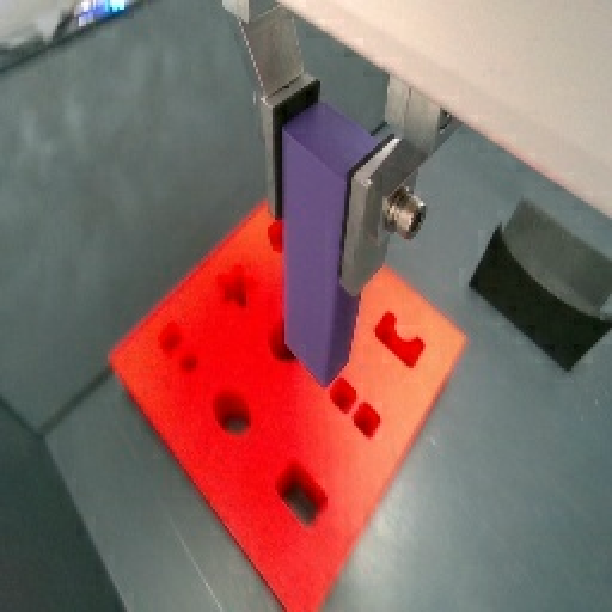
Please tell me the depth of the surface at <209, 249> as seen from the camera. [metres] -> Approximately 0.42 metres
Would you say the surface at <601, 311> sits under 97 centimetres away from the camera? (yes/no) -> Yes
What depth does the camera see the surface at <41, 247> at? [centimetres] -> Approximately 34 centimetres
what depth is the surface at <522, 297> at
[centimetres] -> Approximately 39 centimetres
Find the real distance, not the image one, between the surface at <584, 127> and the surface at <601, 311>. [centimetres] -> Approximately 47 centimetres
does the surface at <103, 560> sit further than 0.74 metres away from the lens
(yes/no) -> No
